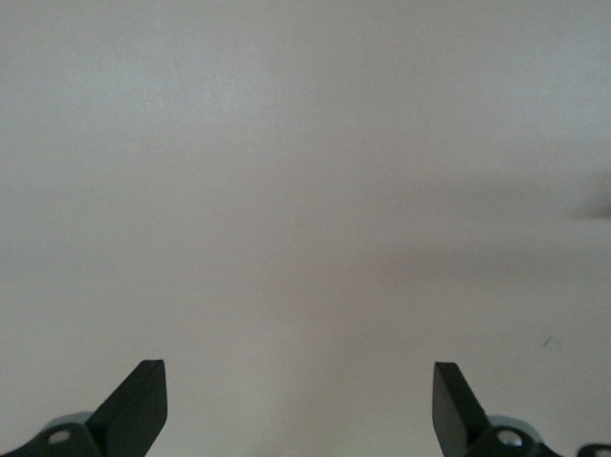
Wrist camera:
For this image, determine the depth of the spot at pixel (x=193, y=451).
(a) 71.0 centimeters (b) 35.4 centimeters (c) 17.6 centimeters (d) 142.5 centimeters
(a)
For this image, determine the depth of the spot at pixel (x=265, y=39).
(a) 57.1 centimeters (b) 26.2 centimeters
(a)
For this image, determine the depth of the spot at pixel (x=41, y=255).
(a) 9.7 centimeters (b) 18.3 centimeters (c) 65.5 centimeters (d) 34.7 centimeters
(c)
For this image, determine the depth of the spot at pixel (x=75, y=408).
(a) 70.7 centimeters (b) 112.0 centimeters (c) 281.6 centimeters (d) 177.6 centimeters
(a)
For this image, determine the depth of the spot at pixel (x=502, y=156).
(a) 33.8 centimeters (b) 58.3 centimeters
(b)
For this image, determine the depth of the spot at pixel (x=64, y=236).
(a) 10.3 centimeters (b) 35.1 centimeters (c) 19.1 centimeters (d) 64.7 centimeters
(d)
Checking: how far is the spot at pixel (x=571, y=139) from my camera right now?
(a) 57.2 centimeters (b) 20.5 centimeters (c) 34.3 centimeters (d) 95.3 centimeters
(a)
